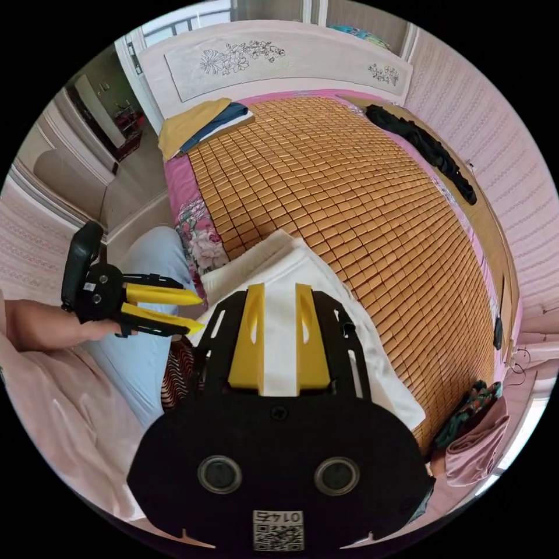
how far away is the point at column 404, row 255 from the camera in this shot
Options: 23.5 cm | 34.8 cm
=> 34.8 cm
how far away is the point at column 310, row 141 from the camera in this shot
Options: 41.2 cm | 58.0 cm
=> 41.2 cm
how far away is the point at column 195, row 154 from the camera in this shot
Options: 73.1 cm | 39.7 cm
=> 39.7 cm
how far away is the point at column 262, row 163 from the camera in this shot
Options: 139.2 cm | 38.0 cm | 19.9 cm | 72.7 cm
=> 38.0 cm
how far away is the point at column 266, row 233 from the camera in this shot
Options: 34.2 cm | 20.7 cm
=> 34.2 cm
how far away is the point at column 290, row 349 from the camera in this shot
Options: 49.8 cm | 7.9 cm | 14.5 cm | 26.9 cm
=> 26.9 cm
